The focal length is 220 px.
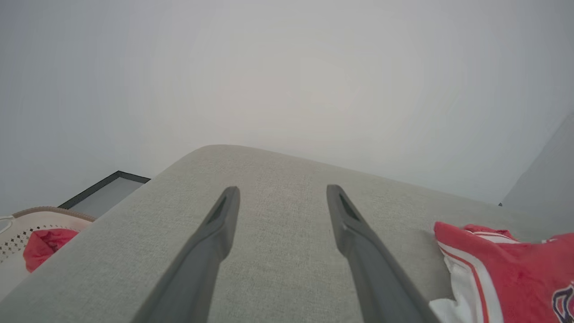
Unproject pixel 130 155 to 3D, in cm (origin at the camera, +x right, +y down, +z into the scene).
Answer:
(-61.0, -5.7, 84.6)

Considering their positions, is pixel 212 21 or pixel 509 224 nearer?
pixel 509 224

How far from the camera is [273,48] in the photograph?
22.46 inches

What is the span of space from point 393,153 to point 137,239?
641mm

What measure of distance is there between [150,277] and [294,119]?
1.742ft

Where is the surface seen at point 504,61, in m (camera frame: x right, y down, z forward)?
(0.521, -0.261, 0.496)

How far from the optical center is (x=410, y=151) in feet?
2.086

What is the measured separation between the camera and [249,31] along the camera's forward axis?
0.560 m

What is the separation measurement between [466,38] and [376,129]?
285 mm

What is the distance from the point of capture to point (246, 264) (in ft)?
0.782

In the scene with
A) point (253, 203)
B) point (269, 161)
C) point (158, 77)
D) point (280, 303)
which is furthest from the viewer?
point (158, 77)

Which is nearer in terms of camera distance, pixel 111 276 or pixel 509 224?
pixel 111 276

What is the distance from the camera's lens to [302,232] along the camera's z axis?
0.285m

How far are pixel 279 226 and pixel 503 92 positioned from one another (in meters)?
0.660

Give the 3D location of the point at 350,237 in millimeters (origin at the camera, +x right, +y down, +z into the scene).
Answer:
(22, 23, 77)

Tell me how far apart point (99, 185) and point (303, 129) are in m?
0.842

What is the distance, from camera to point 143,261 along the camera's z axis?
0.232m

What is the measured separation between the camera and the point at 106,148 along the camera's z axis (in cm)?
82.6

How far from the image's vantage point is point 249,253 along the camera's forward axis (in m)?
0.251

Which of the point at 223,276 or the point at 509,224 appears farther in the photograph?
the point at 509,224

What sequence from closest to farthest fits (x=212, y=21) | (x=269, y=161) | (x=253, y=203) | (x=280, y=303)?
1. (x=280, y=303)
2. (x=253, y=203)
3. (x=269, y=161)
4. (x=212, y=21)

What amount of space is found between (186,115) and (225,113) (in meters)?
0.140

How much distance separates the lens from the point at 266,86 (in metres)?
0.622
